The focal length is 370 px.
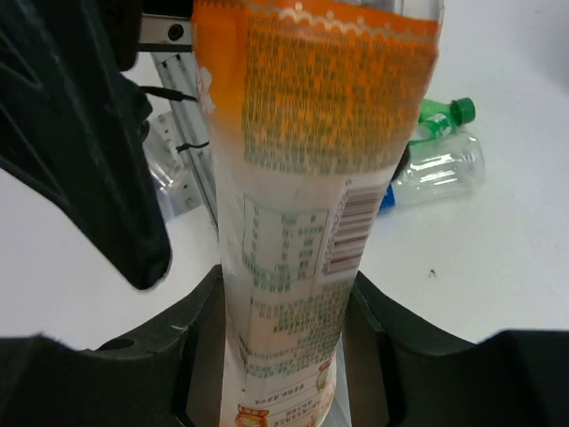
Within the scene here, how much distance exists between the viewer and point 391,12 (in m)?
0.076

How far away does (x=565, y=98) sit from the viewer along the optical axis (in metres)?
0.440

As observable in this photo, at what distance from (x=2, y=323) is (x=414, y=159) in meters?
0.563

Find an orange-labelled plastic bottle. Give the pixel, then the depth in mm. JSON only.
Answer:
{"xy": [304, 175], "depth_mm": 88}

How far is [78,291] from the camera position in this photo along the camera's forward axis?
48.1 centimetres

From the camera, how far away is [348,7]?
7.3 centimetres

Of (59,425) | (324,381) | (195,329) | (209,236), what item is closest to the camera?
(59,425)

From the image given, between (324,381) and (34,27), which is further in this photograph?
(324,381)

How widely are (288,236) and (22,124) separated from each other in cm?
6.9

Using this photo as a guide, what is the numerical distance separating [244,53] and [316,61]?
1.5cm

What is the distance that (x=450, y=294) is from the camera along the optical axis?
1.209 feet

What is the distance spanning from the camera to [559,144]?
0.414 meters

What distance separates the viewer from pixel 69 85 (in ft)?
0.249

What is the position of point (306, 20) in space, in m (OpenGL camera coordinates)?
(0.004, 0.037, -0.071)

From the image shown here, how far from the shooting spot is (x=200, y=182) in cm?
52.4

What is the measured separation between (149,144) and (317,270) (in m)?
0.515

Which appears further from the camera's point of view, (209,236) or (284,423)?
(209,236)

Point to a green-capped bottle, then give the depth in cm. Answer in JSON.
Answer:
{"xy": [445, 114], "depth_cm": 40.1}

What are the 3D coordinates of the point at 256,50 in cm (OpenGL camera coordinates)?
(-0.5, 3.3, -7.4)
